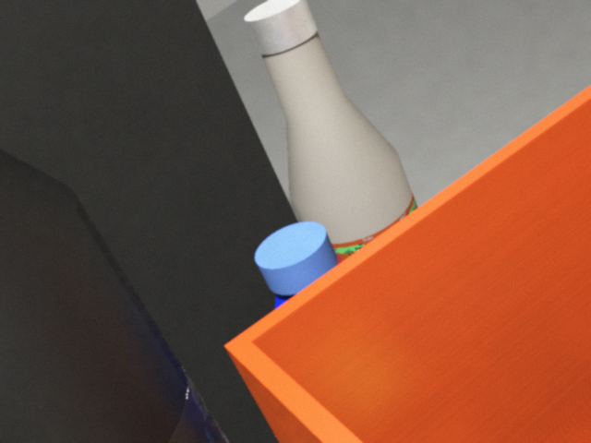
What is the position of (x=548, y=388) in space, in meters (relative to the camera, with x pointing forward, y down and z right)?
(0.332, 0.072, 0.110)

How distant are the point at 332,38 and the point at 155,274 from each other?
3437mm

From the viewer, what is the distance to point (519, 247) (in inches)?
11.80

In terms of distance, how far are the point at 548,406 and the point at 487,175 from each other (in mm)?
119

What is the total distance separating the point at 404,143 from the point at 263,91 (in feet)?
3.90

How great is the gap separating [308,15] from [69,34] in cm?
25.6

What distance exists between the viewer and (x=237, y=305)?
675 mm

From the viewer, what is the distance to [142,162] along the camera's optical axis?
1.950ft

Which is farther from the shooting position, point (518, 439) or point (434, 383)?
point (518, 439)

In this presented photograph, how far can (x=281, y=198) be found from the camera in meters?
0.69

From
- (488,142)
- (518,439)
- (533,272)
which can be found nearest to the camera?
(533,272)

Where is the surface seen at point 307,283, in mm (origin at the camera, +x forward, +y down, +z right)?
(291, 24, 5)

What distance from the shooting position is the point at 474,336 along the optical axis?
0.986ft

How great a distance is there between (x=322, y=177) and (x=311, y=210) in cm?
2.0

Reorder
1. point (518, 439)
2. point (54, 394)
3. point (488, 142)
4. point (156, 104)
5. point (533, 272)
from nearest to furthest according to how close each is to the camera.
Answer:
1. point (54, 394)
2. point (533, 272)
3. point (518, 439)
4. point (156, 104)
5. point (488, 142)

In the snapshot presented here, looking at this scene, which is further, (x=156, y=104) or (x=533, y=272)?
(x=156, y=104)

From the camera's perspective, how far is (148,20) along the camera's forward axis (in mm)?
583

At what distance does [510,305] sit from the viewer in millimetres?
306

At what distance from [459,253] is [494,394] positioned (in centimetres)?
7.0

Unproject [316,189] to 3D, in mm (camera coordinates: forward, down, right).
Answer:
(376, -16, 10)

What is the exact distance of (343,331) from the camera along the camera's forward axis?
0.27 meters

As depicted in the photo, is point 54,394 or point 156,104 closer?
point 54,394

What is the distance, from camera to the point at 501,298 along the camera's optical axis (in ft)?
0.99
